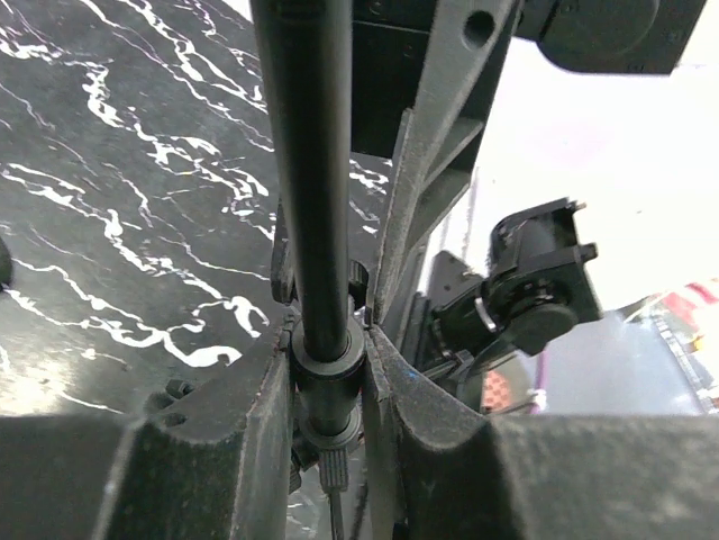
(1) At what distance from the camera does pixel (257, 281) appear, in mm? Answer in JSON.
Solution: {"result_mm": 356}
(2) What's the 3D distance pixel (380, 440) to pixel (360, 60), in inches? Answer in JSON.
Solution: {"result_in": 5.1}
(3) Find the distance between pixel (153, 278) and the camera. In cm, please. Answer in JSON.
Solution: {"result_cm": 30.9}
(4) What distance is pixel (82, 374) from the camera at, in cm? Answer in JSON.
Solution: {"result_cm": 25.6}
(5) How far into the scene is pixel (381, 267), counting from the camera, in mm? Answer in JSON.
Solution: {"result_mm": 132}
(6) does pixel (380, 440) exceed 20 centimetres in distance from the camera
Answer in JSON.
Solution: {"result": false}
